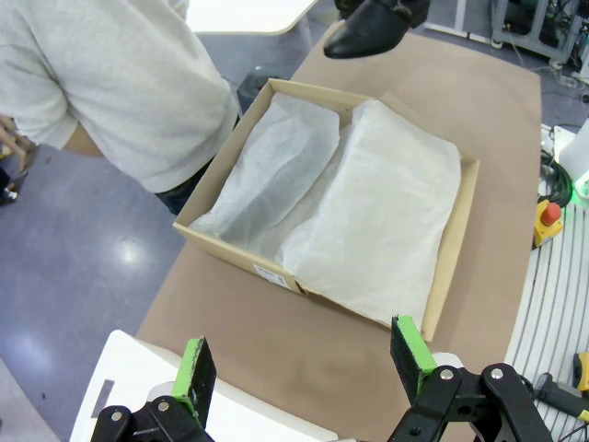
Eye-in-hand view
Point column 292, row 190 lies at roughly 55 cm from the camera.
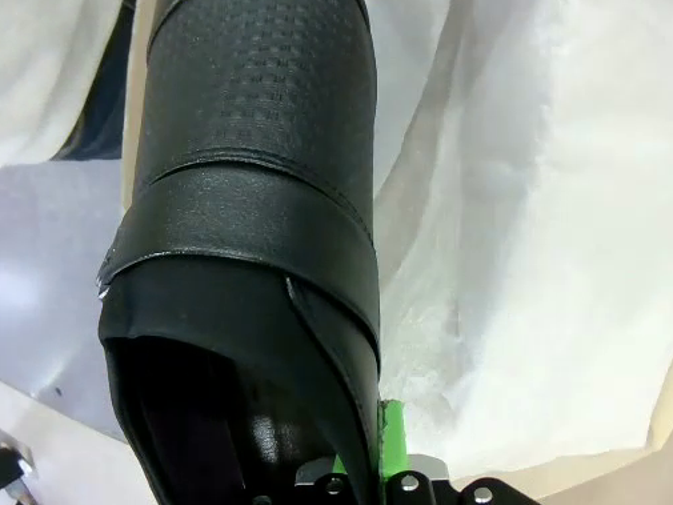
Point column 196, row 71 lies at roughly 11 cm from the camera.
